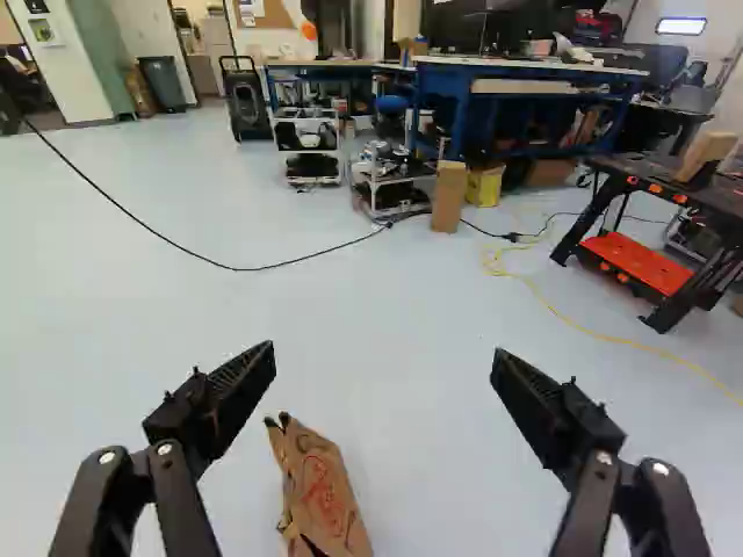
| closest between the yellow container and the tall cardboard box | the tall cardboard box |
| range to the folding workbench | 88 cm |
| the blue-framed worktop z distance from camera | 147 cm |
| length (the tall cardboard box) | 45 cm |
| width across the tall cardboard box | 20 cm |
